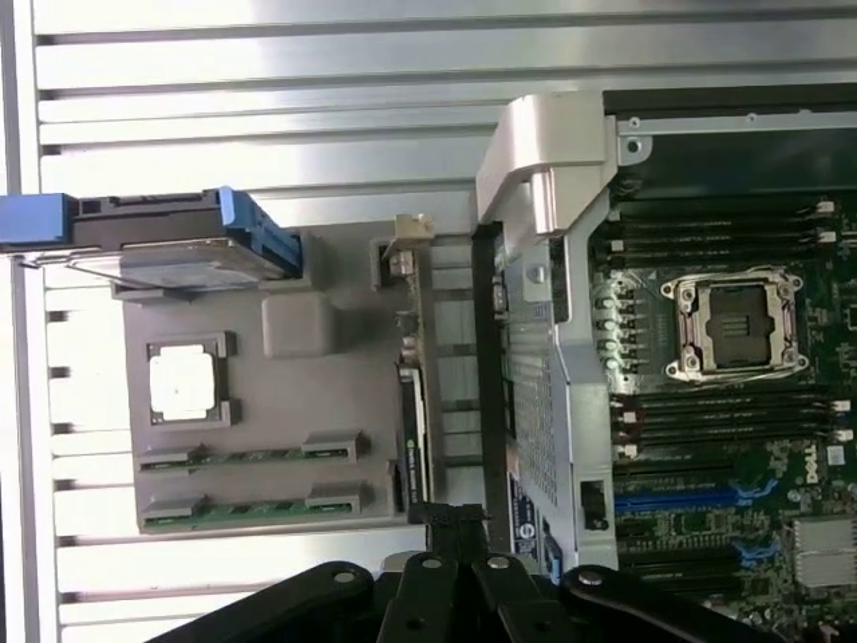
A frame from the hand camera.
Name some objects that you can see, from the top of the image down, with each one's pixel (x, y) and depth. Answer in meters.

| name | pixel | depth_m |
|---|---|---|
| blue black hard drive | [221, 239] | 0.225 |
| green computer motherboard | [726, 328] | 0.364 |
| gray parts tray | [309, 363] | 0.369 |
| green RAM module | [196, 458] | 0.353 |
| green RAM module | [206, 515] | 0.351 |

